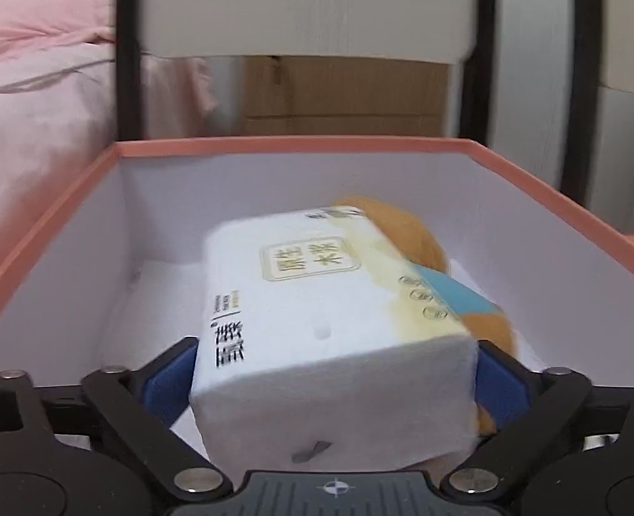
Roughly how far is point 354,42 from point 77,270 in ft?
0.921

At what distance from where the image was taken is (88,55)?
43.3 centimetres

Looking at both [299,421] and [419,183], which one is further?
[419,183]

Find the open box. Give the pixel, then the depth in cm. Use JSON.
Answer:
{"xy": [291, 145], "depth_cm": 35.9}

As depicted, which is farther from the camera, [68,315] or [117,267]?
[117,267]

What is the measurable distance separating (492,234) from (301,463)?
28.3 cm

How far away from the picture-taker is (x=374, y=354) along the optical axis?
114mm

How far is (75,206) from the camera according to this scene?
25.1 centimetres

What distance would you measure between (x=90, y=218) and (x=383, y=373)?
9.30 inches

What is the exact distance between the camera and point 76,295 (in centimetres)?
24.6

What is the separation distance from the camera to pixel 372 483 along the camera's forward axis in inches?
2.43

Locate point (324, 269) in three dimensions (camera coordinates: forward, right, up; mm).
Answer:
(155, 2, -4)

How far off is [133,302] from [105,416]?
0.277 m

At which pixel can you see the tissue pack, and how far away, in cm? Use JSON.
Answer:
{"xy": [334, 314], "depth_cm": 13.0}

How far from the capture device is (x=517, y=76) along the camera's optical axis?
3.516 ft

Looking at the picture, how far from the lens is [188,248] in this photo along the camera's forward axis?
1.269 ft

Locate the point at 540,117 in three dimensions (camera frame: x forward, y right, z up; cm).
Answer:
(100.2, 53.7, 33.4)

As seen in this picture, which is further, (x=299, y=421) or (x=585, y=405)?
(x=299, y=421)

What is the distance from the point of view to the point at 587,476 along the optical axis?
0.056m
